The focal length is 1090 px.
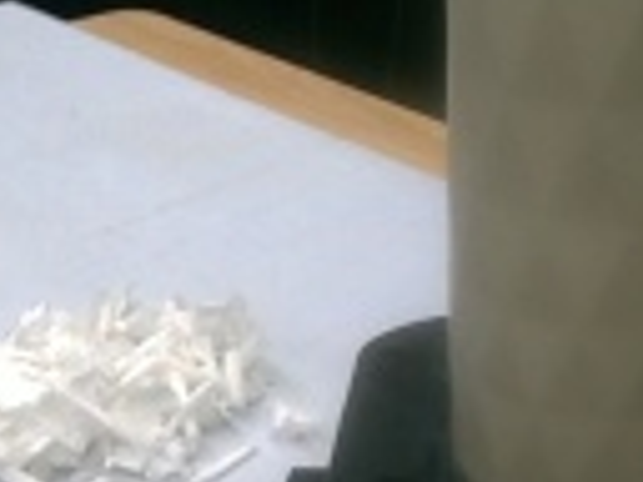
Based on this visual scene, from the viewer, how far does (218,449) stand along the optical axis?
366 millimetres

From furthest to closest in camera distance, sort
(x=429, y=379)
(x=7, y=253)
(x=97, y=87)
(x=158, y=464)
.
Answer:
(x=97, y=87) → (x=7, y=253) → (x=158, y=464) → (x=429, y=379)

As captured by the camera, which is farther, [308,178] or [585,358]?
[308,178]

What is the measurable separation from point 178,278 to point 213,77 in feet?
0.915

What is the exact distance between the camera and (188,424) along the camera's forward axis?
14.70 inches

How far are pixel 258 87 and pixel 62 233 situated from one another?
24.1 cm

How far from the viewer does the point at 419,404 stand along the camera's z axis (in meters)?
0.090

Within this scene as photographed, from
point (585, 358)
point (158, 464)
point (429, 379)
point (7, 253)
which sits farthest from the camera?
point (7, 253)

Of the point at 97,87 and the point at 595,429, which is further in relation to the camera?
the point at 97,87

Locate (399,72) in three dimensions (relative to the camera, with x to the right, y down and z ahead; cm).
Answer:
(12.4, -25.2, 170.6)

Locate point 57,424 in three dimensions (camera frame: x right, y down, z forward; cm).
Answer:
(-8.4, 6.0, 36.4)

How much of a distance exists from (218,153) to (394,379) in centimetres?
47.9

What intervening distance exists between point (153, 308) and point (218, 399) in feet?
0.181

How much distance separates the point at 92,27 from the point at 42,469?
472 millimetres

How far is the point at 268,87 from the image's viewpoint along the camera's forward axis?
0.701 metres

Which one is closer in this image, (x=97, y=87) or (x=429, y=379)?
(x=429, y=379)

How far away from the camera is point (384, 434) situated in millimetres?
86

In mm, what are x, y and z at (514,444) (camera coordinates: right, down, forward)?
(14, 14, 76)

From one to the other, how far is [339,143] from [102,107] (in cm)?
12.7

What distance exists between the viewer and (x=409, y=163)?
0.608 m

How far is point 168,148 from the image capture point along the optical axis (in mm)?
569

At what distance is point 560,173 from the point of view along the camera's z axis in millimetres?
65

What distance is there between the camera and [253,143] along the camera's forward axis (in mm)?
583
